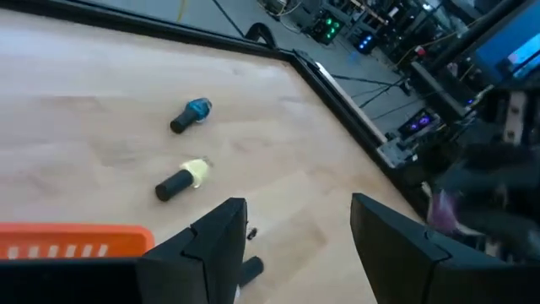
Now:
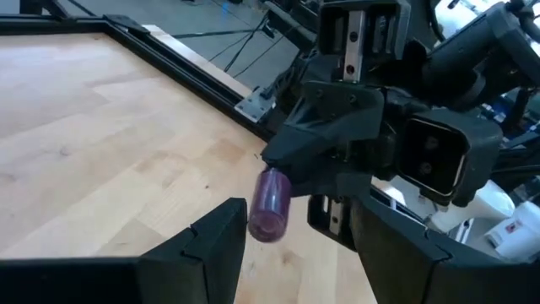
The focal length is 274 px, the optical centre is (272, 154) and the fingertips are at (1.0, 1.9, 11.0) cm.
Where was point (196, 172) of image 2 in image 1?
[343, 192]
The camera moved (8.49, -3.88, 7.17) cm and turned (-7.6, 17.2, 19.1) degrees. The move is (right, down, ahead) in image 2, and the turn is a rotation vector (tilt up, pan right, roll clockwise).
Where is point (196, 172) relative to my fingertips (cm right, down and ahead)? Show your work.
Same point in image 1: (343, 192)
Lens distortion: small
With the camera's turn undone = (343, 192) rotated by (7.6, -17.2, -19.1) degrees = (263, 144)
Parallax in x = 263 - 196 = 67 px
Pixels from centre = 263 - 272 = -9 px
Depth = (focal length * move right - pixels from centre * move ahead) / parallax = (274 * 8.49 - (-9) * 7.17) / 67 = (2326.26 - (-64.53)) / 67 = 2390.79 / 67 = 35.7 cm
Right of the camera = (x - centre x) * depth / focal length = (196 - 272) * 35.7 / 274 = -9.9 cm
Down from the camera = (y - centre y) * depth / focal length = (172 - 154) * 35.7 / 274 = 2.3 cm
Offset = (right, down, depth) - fingertips = (-9.9, 2.3, 35.7) - (1.0, 1.9, 11.0) = (-10.9, 0.4, 24.7) cm
Between the fingers? no
